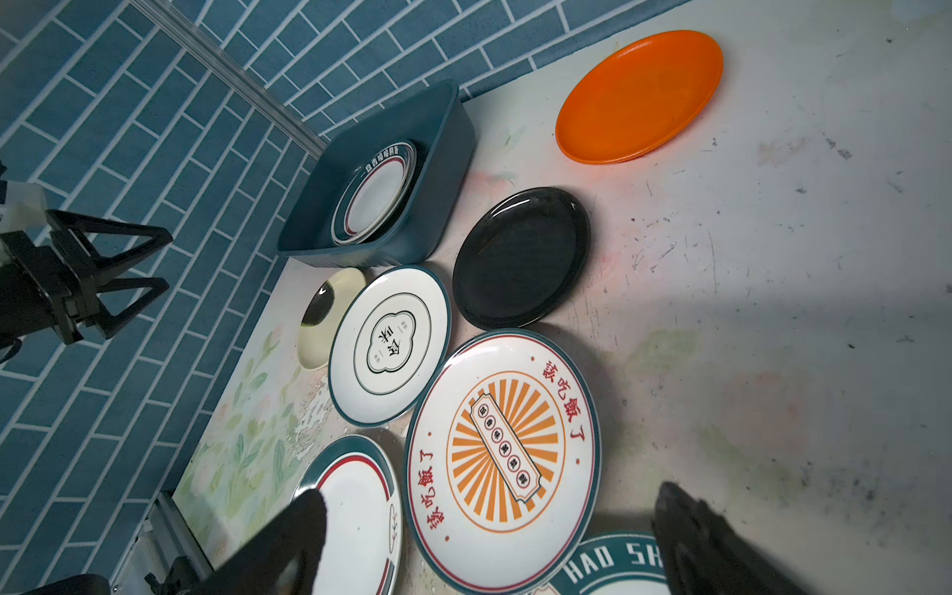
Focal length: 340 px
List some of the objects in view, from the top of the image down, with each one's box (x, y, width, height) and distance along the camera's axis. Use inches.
1. orange plate: [555, 31, 168, 133], 13.4 in
2. blue plastic bin: [277, 81, 199, 186], 20.2 in
3. white plate: [331, 141, 85, 104], 22.1 in
4. black plate: [453, 187, 138, 143], 13.3 in
5. white plate: [329, 266, 122, 161], 15.8 in
6. white plate: [298, 268, 68, 102], 19.7 in
7. white plate: [405, 329, 196, 265], 10.3 in
8. white plate: [295, 435, 107, 160], 14.1 in
9. white plate: [535, 532, 135, 63], 7.7 in

